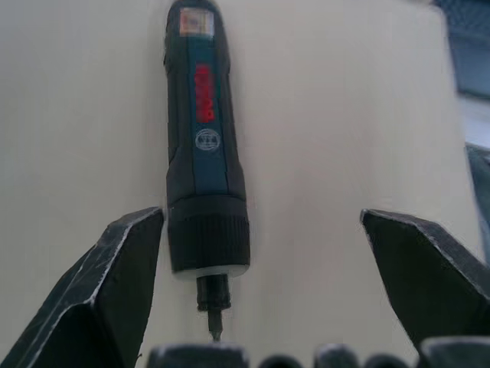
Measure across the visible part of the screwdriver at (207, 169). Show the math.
Physical size ~ 3.7 cm
Opposite edges: (167, 171), (242, 168)
Apparent size = sqrt((242 - 167)**2 + (171 - 168)**2) = 75 px
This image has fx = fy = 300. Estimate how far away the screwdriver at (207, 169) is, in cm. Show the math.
Distance = focal length * physical size / apparent size = 300 * 3.7 / 75 = 14.8 cm
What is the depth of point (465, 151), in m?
0.226
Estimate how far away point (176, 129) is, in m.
0.154
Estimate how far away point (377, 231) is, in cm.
9.3
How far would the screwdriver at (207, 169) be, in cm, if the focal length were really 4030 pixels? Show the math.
Distance = focal length * physical size / apparent size = 4030 * 3.7 / 75 = 198.8 cm
